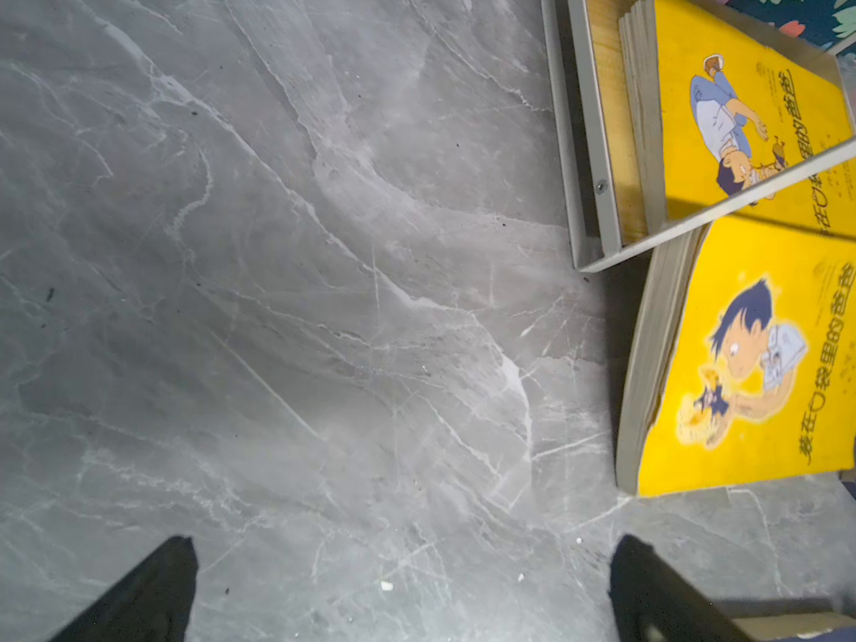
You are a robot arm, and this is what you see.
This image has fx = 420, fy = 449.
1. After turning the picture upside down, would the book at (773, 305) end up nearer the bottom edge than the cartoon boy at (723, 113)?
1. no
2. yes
1
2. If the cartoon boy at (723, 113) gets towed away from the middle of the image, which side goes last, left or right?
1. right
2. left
2
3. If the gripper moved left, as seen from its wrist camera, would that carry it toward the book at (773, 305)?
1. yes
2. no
2
